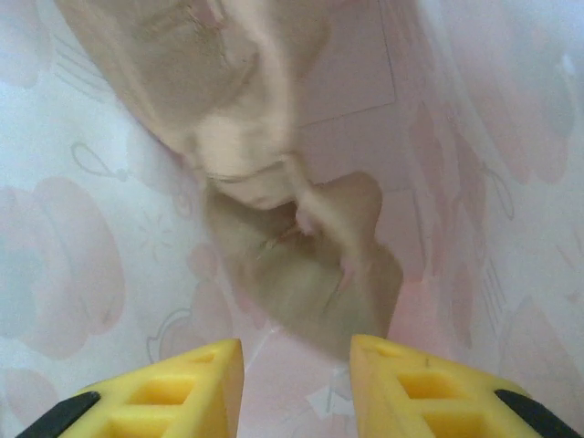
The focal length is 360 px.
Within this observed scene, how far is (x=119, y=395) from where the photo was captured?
0.06 metres

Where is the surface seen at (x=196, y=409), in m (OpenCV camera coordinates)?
(-0.016, 0.032, 0.059)

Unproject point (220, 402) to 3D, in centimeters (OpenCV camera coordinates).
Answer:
(-1.4, 3.5, 6.8)

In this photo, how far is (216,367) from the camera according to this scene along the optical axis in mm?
74

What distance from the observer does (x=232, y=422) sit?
0.08m

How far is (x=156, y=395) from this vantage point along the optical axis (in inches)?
2.82

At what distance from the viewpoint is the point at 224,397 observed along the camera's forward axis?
72 mm

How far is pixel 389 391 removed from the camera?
6.3cm

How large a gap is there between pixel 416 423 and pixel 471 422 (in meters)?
0.01

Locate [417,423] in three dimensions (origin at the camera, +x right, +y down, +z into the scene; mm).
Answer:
(19, 31, 54)

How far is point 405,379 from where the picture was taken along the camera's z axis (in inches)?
2.77

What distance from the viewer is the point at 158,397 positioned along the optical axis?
0.07m

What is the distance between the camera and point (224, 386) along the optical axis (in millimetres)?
73
